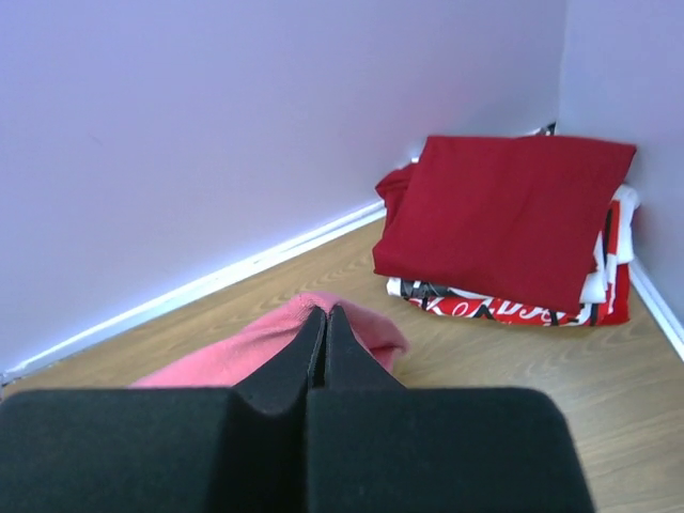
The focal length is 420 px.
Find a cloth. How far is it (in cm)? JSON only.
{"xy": [502, 214], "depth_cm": 48.9}
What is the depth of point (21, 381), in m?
0.840
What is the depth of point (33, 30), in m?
0.356
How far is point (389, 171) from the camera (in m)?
0.645
